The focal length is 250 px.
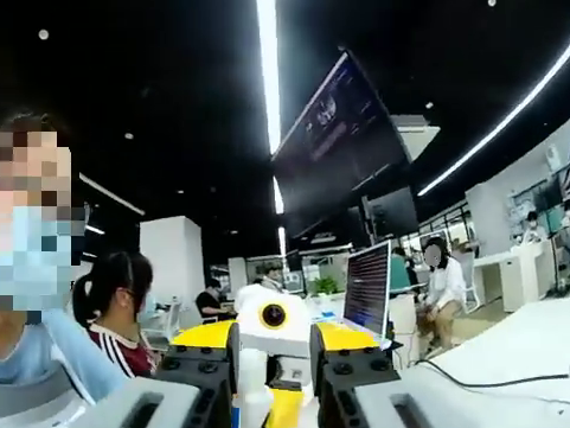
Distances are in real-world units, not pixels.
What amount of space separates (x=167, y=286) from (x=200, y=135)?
296.6 centimetres

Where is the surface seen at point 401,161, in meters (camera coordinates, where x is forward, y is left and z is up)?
(0.503, -0.255, 0.114)

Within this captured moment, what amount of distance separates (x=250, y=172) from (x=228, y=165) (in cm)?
41.7

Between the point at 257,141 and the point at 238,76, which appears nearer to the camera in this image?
the point at 238,76

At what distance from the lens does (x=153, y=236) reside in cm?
471.8

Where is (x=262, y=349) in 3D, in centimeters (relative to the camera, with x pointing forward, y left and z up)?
(21.8, 2.0, -13.1)

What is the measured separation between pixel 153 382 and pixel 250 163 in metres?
3.832

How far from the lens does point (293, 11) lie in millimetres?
1592

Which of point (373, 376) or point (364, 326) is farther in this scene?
point (364, 326)

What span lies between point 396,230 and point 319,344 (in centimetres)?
214.8

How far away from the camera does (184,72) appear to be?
2.114 m

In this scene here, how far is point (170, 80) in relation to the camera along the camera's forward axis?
2157mm

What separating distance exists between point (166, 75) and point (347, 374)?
2.786 meters

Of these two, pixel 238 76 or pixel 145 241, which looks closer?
pixel 238 76

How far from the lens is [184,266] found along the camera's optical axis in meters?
4.452

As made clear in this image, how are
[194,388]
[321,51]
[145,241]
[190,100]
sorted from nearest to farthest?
[194,388]
[321,51]
[190,100]
[145,241]

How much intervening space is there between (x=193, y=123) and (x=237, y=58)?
111.5 centimetres

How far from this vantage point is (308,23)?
1.719 m

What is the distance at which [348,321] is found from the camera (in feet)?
2.496

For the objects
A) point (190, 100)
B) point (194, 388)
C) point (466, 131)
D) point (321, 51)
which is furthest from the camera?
point (466, 131)

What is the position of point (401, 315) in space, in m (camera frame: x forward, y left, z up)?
(1.865, -1.006, -0.864)

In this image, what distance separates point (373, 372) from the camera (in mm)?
64

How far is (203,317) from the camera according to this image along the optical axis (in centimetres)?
391.1
